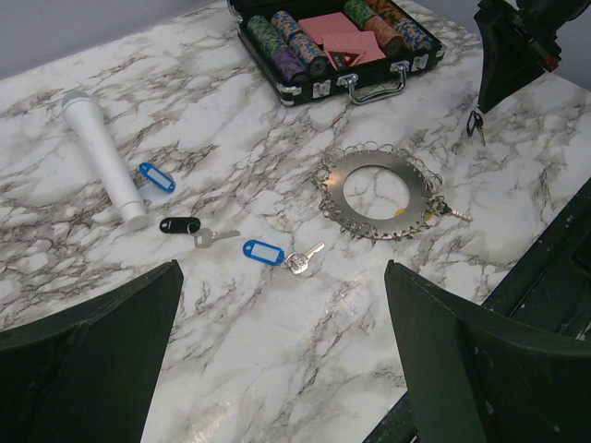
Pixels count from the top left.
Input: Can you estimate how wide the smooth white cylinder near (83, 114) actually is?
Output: 3.4 cm
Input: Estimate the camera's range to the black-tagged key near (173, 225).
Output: 42.3 cm
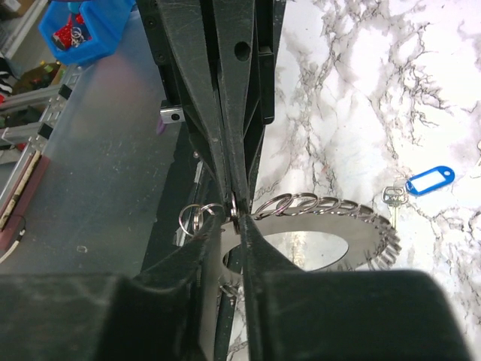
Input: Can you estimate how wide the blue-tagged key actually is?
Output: 2.2 cm
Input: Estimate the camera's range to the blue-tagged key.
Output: 31.1 cm
